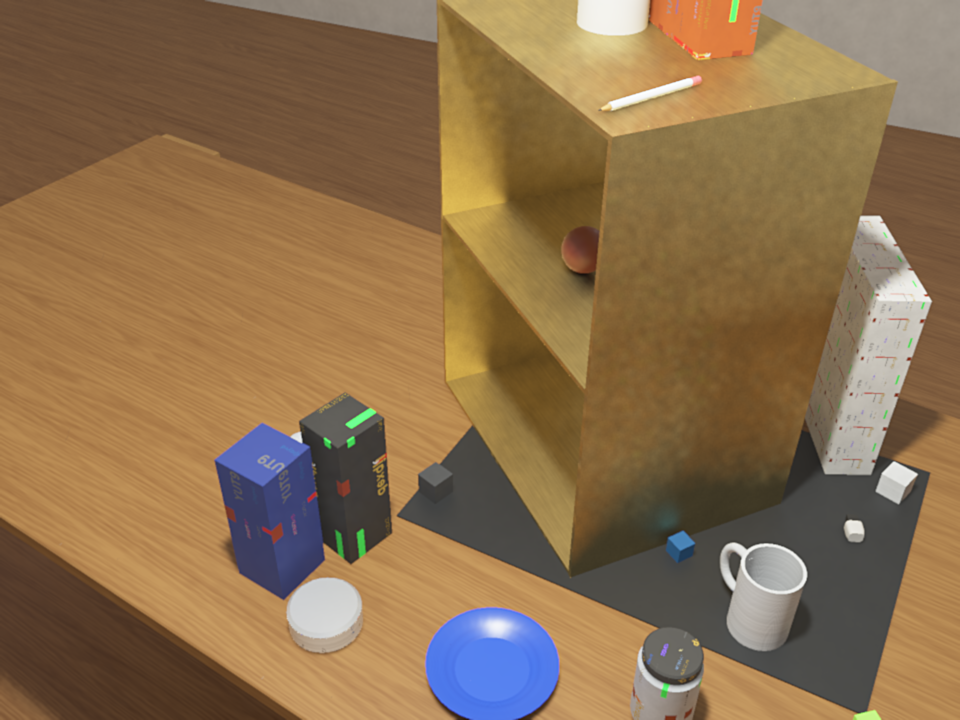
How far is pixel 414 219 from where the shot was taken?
318.7 centimetres

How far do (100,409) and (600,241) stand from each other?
874 mm

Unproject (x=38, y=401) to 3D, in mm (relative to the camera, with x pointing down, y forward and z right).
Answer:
(62, 1449, -654)

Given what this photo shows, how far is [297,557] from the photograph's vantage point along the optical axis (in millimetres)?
1155

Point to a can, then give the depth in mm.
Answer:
(325, 615), 1104 mm

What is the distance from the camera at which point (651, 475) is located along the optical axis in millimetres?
1137

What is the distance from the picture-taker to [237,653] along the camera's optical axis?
110.5 cm

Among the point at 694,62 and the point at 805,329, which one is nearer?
the point at 694,62

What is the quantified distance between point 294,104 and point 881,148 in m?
2.259

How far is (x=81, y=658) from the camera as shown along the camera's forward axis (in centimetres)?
186.0

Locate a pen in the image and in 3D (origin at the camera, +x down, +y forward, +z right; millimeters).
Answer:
(651, 94), at (-243, 896, 157)

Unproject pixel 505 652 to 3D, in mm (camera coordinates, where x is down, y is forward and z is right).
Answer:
(330, 1103, 29)

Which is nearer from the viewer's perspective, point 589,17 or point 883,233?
point 589,17

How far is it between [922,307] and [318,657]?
0.814m

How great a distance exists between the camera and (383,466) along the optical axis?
1168 mm

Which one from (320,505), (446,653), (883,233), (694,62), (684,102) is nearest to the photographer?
(684,102)

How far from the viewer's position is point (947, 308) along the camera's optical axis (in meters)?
2.802

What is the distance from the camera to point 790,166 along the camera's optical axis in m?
0.942

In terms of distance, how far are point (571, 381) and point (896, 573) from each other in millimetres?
520
